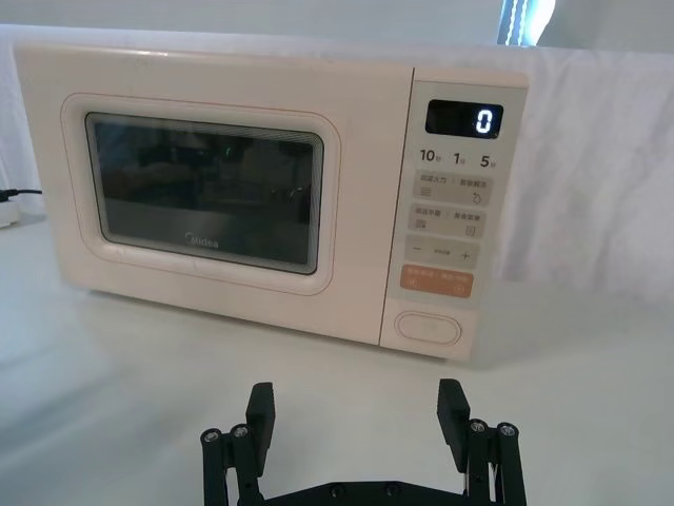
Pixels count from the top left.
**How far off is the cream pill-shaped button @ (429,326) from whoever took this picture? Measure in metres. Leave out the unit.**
0.368

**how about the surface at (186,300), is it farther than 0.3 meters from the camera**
Yes

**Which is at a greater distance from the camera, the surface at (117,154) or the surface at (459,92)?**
surface at (117,154)

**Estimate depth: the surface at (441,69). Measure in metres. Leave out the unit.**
0.295

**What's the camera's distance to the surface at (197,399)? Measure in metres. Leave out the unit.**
0.326

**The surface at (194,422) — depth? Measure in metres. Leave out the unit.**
0.305

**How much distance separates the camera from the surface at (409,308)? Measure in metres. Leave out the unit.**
0.366

